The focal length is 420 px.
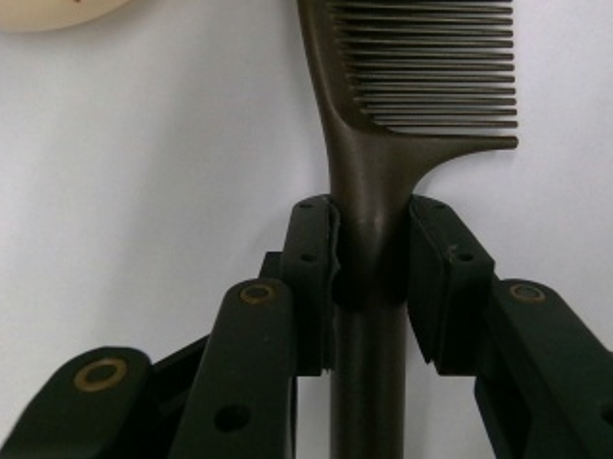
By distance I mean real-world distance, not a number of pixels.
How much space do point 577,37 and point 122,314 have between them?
0.14 m

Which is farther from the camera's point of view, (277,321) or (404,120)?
(404,120)

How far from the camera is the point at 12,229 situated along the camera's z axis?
12.2cm

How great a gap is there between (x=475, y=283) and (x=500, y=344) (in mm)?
11

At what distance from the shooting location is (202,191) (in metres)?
0.11

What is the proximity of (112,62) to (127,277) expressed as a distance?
0.187 feet

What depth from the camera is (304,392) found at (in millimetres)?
105

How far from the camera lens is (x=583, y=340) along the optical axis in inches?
2.31

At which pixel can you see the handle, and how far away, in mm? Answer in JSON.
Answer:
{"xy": [371, 221], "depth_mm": 89}

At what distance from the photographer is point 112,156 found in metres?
0.12

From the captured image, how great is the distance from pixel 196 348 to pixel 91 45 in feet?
0.28

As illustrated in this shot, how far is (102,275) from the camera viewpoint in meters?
0.12

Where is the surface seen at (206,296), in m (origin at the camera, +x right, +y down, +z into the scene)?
(-0.027, 0.018, 0.117)

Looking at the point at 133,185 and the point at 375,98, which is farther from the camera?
the point at 133,185

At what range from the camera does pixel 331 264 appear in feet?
0.27

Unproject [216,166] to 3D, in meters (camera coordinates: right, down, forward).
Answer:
(-0.023, -0.017, 0.111)

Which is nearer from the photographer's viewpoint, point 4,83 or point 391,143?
point 391,143

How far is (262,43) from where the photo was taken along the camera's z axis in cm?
10.5
